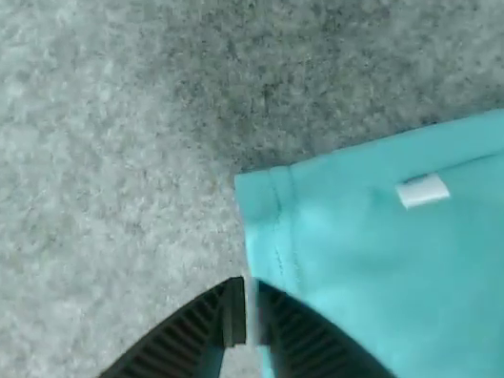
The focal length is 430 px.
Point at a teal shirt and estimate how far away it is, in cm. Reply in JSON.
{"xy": [423, 274], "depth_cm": 14.7}
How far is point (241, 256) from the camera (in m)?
0.166
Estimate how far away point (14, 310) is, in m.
0.178
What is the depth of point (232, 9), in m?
0.140
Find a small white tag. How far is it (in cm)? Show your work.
Location: (423, 191)
Edges: (399, 197), (444, 184)
Span in the image = √((444 - 399)² + (197 - 184)²) = 47 px
True span ≈ 1.5 cm
Depth = focal length × true span / span in the image = 430 × 1.5 / 47 = 13.7 cm
